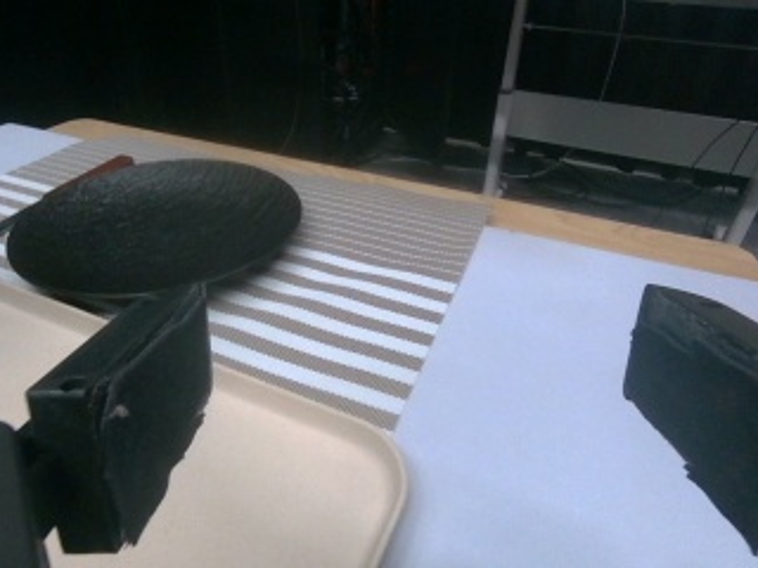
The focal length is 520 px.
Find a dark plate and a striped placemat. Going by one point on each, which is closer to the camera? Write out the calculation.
Dark plate: pixel (159, 226), depth ≈ 40.5 cm
Striped placemat: pixel (328, 320), depth ≈ 32.8 cm
Compare the depths: 32.8 < 40.5
Closer: striped placemat
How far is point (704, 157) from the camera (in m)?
1.482
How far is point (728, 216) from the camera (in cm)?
176.1
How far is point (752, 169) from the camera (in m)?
1.447
